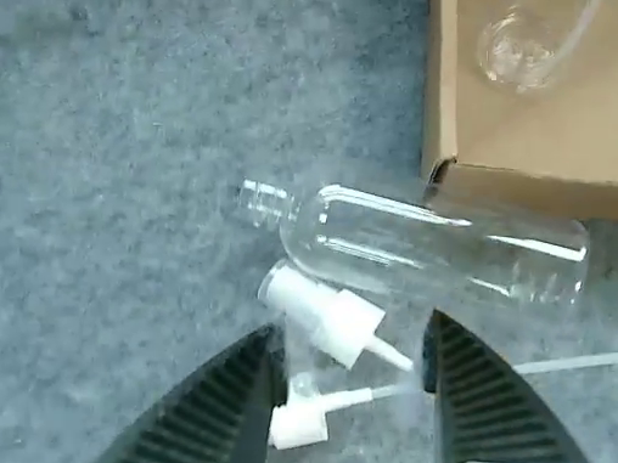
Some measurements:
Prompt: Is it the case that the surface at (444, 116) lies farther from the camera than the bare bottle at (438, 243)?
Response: No

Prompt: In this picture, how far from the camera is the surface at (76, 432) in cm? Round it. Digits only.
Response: 19

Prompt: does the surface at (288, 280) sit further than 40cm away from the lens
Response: No

